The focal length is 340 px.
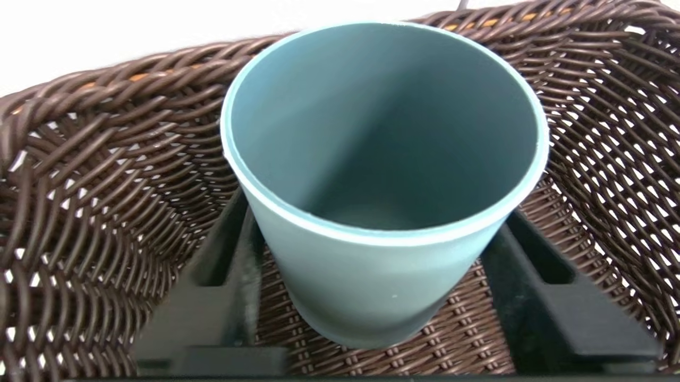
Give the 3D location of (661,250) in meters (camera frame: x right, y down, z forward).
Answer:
(0.169, 0.030, 0.178)

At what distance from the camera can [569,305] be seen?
77mm

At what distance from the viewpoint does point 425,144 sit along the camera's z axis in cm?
12.2

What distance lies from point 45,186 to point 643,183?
0.271 meters

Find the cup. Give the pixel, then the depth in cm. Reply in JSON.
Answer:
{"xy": [382, 158], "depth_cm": 13.8}

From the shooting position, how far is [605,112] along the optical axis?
0.193 metres

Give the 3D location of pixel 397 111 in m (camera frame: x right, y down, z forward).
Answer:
(0.020, -0.029, 0.119)

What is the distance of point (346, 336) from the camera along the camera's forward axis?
4.43 inches

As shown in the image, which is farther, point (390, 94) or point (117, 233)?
point (117, 233)

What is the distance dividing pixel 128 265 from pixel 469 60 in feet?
0.507

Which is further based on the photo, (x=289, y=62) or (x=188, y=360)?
(x=289, y=62)

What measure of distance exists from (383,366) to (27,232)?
0.155m

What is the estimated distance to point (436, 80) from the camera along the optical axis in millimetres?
105

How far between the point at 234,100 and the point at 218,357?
55mm

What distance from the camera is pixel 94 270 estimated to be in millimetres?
129

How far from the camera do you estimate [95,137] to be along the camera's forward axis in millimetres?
126

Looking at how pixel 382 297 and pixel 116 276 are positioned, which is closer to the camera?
pixel 382 297

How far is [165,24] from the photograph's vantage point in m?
0.121
